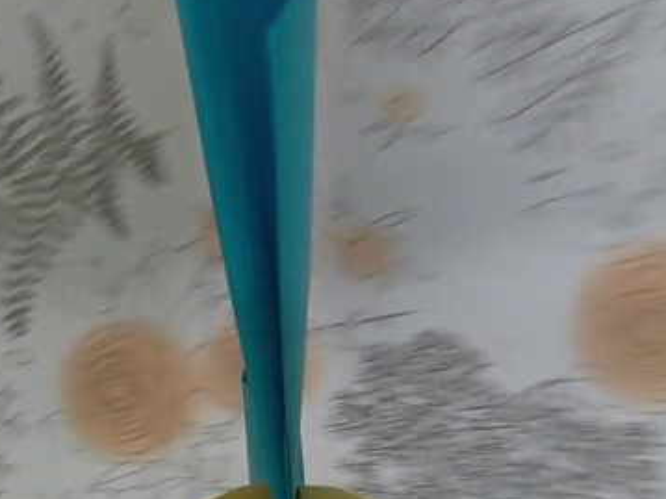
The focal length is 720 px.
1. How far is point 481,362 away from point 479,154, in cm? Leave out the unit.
5.6
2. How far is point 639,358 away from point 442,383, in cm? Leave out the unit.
5.0
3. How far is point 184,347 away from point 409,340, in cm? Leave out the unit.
6.4
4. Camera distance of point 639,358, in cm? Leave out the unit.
19.3
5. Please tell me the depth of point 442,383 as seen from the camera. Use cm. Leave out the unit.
19.8
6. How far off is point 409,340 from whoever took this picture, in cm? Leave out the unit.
20.0
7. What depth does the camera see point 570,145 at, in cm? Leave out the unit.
19.9
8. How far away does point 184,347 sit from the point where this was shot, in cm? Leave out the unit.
20.7
